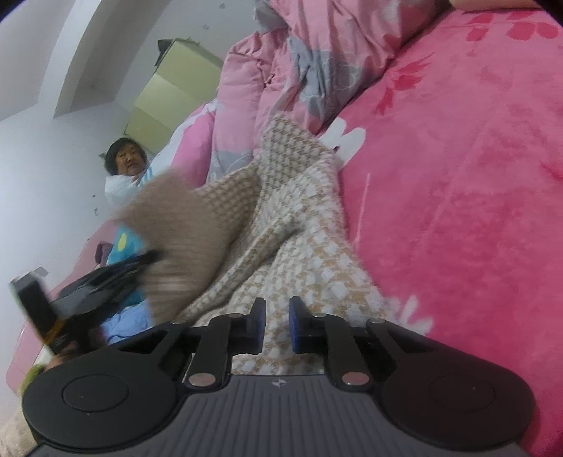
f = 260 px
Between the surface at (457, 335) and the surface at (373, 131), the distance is 24.4 centimeters.
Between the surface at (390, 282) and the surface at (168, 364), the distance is 9.9 centimeters.
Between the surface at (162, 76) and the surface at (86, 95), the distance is 116.5 centimeters.
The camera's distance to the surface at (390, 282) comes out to 11.6 centimeters.
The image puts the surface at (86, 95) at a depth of 194.4 centimeters.
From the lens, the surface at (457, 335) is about 7.1 centimeters away.
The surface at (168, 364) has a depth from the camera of 6.5 centimeters.
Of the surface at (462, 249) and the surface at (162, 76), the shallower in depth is the surface at (462, 249).
